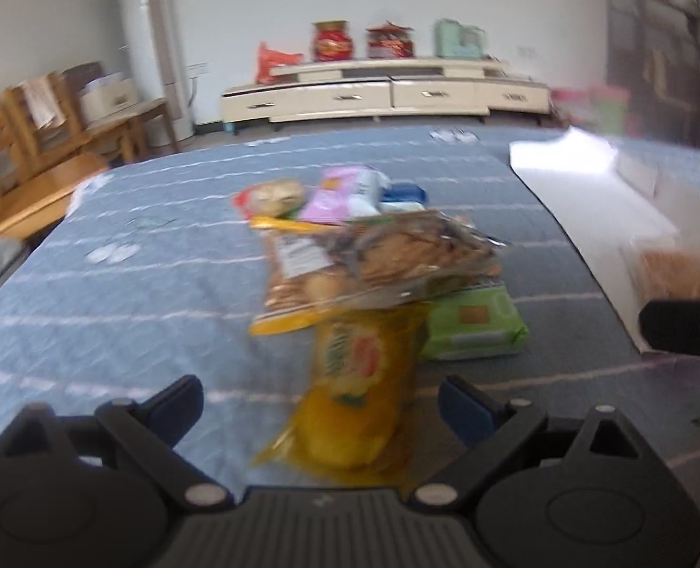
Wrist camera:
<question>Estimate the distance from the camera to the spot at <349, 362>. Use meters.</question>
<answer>Approximately 0.16 m</answer>
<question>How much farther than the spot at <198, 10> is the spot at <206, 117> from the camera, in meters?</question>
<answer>Approximately 0.52 m</answer>
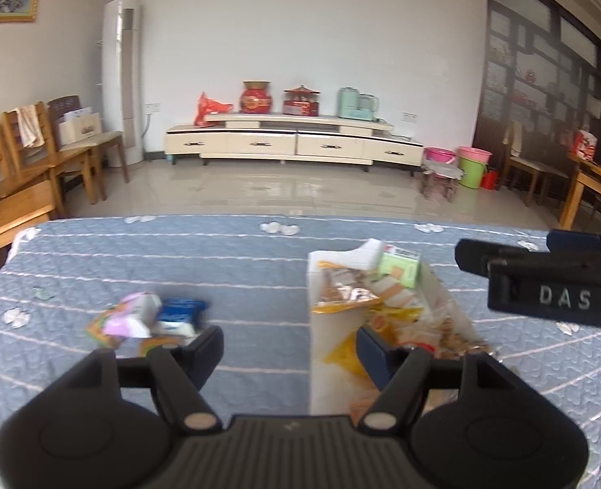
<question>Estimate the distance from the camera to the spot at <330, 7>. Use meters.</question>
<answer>Approximately 2.11 m</answer>
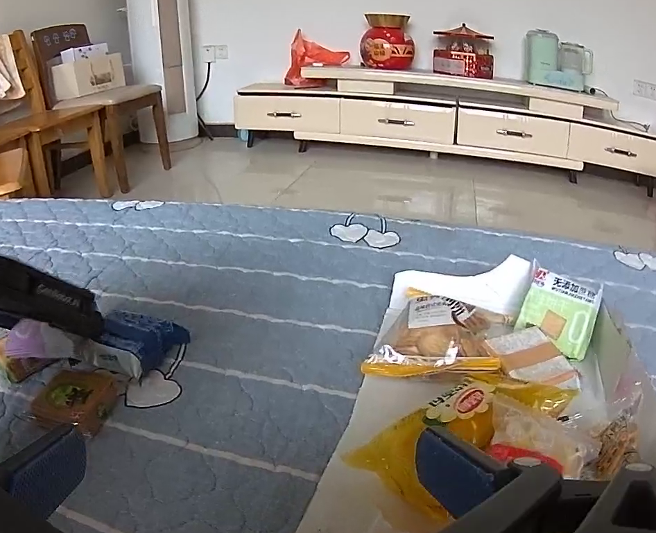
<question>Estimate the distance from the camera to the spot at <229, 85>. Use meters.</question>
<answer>Approximately 2.93 m</answer>
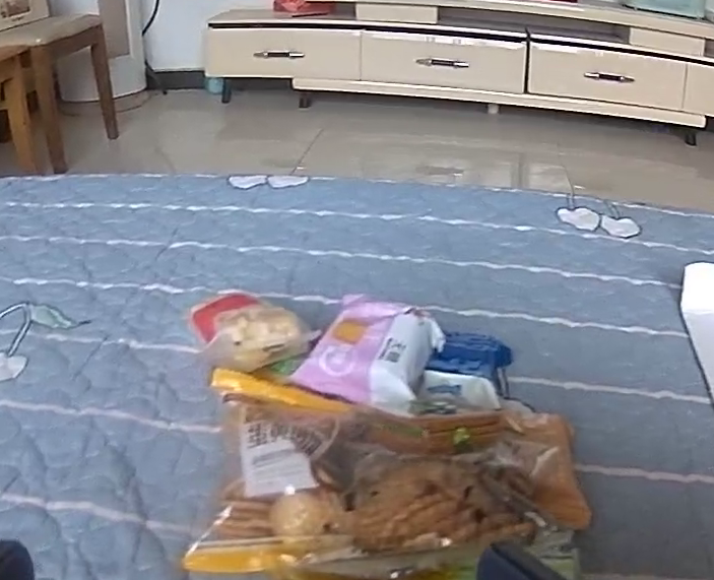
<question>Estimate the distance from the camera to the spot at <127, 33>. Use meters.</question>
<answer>Approximately 2.81 m</answer>
